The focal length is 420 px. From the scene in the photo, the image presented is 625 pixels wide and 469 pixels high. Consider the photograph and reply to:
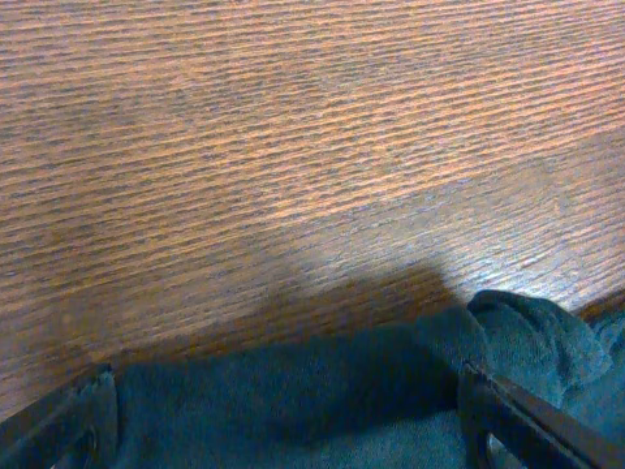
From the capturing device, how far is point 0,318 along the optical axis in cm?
9.1

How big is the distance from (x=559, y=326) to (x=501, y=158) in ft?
0.18

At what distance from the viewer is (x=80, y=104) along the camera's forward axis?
9.9 centimetres

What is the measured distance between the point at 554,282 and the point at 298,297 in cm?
9.0

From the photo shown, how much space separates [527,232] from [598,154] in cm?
4.4

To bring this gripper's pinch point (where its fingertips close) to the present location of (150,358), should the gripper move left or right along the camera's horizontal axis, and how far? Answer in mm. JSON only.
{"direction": "left", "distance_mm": 34}

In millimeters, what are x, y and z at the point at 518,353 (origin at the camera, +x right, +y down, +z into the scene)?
(53, 31, 111)

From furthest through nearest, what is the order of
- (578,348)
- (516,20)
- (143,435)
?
(516,20)
(578,348)
(143,435)

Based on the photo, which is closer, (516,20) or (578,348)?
(578,348)

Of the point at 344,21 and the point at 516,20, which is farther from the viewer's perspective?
the point at 516,20

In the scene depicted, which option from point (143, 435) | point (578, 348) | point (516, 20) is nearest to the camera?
point (143, 435)

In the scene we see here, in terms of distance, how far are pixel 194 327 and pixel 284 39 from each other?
0.08 meters

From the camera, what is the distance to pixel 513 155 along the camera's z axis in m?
0.14

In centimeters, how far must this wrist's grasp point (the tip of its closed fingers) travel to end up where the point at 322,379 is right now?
1.1

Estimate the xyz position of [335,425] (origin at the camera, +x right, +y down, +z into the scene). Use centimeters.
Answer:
(0.5, 4.6, 10.1)

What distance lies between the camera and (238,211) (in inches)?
4.37

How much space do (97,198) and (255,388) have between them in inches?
2.34

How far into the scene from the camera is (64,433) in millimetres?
71

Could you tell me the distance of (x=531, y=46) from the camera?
147mm

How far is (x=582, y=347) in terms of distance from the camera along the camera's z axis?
0.12m

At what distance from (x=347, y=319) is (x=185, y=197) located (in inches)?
2.18

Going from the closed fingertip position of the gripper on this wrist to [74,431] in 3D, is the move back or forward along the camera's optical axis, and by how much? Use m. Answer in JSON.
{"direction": "back", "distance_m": 0.021}

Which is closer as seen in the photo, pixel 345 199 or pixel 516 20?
pixel 345 199

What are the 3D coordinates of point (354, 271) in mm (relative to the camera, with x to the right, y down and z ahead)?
(12, 11, 121)

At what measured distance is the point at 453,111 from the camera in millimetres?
135

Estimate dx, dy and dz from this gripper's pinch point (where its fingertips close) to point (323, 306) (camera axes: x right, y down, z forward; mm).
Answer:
(9, -14, 23)

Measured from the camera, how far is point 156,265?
0.339ft
